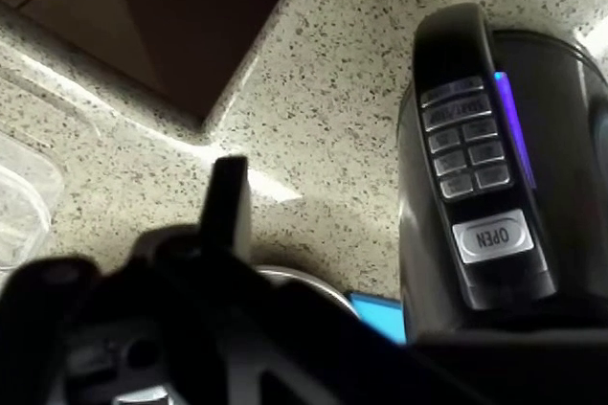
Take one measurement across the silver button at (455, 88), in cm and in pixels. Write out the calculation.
True span ~ 2.7 cm
Edge pixels: (421, 99), (481, 81)
Span in pixels = sqrt((481 - 421)**2 + (99 - 81)**2) = 63 px
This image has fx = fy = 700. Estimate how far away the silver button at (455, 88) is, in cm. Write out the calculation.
Distance = focal length * true span / span in pixels = 700 * 2.7 / 63 = 30.0 cm
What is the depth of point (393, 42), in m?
0.499
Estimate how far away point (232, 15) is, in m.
0.799
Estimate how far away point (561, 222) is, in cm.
31.9
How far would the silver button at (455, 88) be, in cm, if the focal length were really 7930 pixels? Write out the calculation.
Distance = focal length * true span / span in pixels = 7930 * 2.7 / 63 = 339.9 cm
